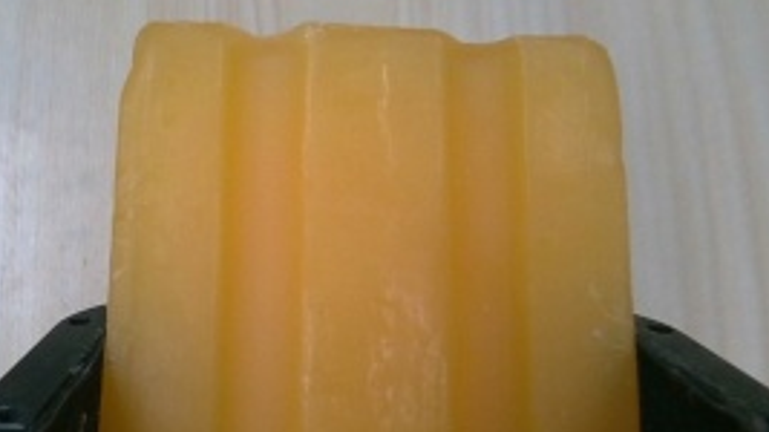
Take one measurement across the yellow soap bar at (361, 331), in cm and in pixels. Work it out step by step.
Real size: about 6.5 cm
Edges: (110, 331), (632, 331)
Size in the image = 632 - 110 = 522 px
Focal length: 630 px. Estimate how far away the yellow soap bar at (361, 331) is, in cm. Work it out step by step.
Depth = focal length * real size / size in the image = 630 * 6.5 / 522 = 7.8 cm
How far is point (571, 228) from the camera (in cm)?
7.8
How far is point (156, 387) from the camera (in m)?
0.08
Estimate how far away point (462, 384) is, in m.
0.08
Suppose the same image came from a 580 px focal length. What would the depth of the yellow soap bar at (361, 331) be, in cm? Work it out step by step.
Depth = focal length * real size / size in the image = 580 * 6.5 / 522 = 7.2 cm
